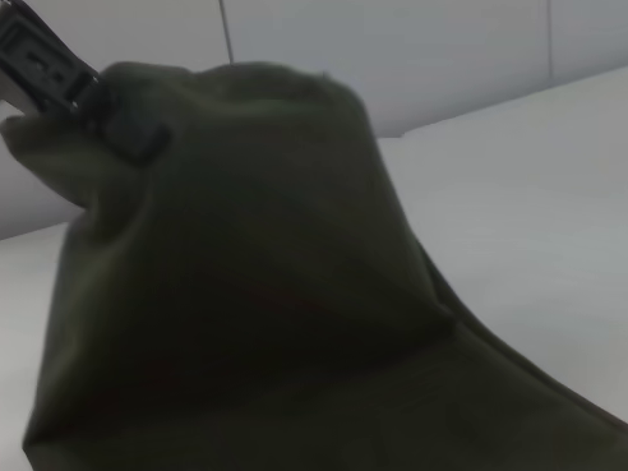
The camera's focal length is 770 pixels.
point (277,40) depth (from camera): 77.5 centimeters.
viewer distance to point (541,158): 68.6 centimeters.
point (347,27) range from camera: 80.0 centimeters.
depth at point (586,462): 31.6 centimeters.
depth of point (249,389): 38.5 centimeters.
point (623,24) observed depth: 93.8 centimeters.
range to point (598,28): 92.7 centimeters.
